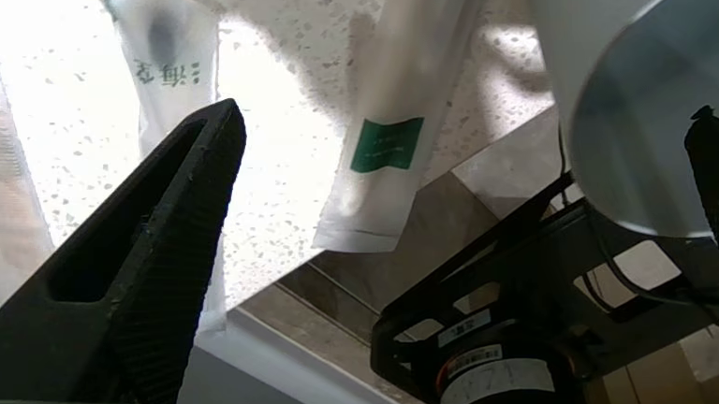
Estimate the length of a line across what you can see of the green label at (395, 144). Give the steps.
Physical size ≈ 2.6 cm
Endpoints: (357, 146), (416, 144)
Apparent size = √((416 - 357)² + (146 - 144)²) = 59 px
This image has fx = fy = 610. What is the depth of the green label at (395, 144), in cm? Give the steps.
Distance = focal length × physical size / apparent size = 610 × 2.6 / 59 = 26.9 cm
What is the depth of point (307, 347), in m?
0.772
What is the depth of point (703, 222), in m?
0.154
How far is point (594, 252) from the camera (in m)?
0.357
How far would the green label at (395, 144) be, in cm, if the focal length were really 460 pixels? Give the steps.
Distance = focal length × physical size / apparent size = 460 × 2.6 / 59 = 20.3 cm
